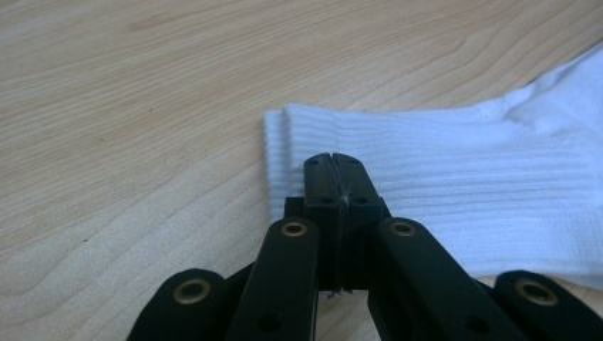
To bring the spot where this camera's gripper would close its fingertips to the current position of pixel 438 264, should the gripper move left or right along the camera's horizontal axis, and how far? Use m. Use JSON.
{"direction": "right", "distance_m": 0.018}

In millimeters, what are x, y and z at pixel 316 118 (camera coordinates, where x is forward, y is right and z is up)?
(127, 6, 22)

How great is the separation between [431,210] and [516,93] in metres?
0.090

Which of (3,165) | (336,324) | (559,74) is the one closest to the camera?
(336,324)

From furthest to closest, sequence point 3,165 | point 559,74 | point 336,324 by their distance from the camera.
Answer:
1. point 559,74
2. point 3,165
3. point 336,324

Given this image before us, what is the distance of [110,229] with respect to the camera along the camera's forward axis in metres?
0.120

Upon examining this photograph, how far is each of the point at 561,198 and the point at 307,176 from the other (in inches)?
3.47

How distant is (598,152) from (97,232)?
0.687 feet

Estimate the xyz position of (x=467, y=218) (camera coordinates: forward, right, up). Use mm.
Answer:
(105, 57, -16)

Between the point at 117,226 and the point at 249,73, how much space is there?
0.300ft

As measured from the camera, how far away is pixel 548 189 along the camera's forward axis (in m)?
0.106

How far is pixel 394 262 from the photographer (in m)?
0.064

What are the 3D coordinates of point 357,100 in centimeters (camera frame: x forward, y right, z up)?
(14.8, 2.7, 3.4)

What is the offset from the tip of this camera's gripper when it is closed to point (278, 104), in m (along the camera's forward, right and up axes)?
(0.033, -0.021, 0.039)

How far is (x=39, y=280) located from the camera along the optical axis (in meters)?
0.112

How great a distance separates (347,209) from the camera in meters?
0.079

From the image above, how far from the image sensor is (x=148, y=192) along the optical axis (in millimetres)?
127

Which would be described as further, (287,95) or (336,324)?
(287,95)

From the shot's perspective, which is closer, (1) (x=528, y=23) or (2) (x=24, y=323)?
(2) (x=24, y=323)

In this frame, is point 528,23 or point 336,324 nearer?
point 336,324

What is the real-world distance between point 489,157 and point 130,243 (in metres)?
0.142

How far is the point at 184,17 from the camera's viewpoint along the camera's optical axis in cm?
17.3

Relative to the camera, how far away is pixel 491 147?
12.6 centimetres

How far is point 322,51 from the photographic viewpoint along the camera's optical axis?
0.531ft

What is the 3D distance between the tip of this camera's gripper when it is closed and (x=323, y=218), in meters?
0.035

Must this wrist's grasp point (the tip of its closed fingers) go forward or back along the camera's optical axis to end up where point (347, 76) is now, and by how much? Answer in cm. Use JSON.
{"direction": "forward", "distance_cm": 4.1}
